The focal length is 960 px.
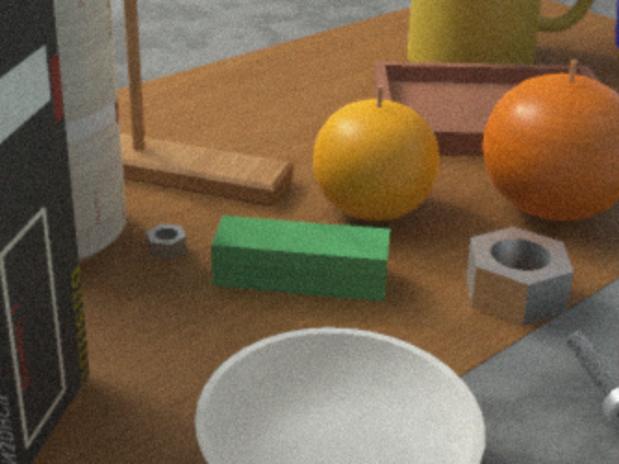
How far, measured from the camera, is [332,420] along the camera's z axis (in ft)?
1.115

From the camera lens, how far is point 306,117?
56.4 cm

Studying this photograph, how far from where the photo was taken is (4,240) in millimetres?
279

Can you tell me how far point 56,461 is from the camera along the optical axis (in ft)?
1.064

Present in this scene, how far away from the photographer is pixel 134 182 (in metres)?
0.490

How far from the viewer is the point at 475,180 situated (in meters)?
0.502

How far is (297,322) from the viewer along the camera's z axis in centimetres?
39.4

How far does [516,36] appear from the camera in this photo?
0.610 meters

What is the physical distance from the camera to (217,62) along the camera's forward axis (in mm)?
638

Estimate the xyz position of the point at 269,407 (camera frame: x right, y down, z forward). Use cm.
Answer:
(-1.4, 6.0, 34.0)
